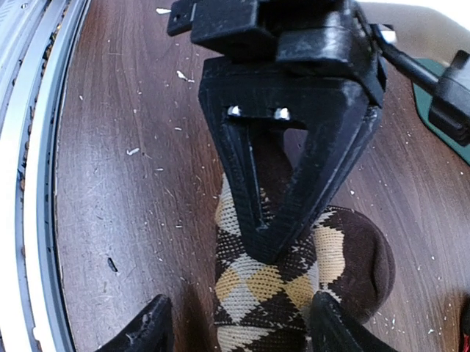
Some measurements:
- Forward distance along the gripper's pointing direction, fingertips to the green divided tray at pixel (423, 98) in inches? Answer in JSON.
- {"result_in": 7.8}
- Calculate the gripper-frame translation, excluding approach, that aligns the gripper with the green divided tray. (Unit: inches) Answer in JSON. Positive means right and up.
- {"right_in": 9.1, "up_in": 3.1}
